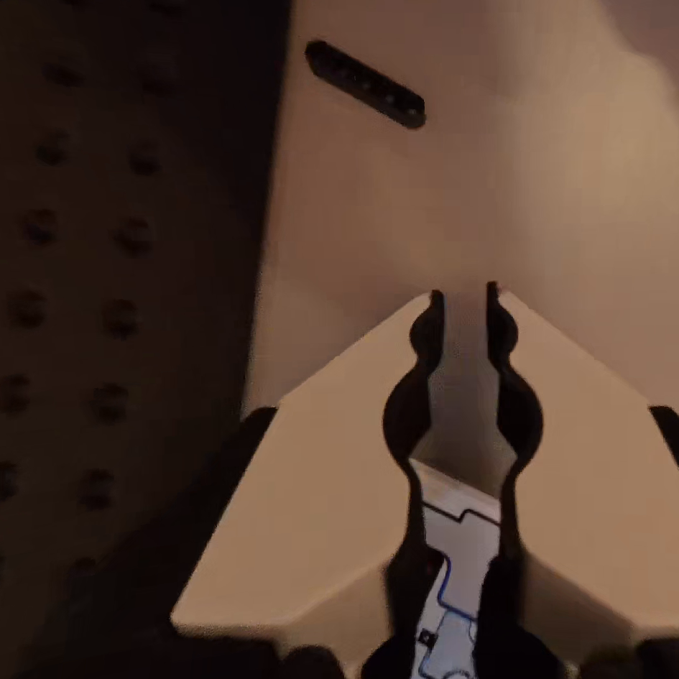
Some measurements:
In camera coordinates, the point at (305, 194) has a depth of one hundred eighty-one millimetres.
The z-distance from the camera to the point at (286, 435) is ninety-one millimetres.
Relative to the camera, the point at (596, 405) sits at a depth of eighty-seven millimetres.
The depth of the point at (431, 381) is one hundred sixty-seven millimetres.
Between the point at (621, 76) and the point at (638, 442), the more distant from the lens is the point at (621, 76).
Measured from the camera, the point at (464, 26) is one hundred seventy-seven millimetres away.
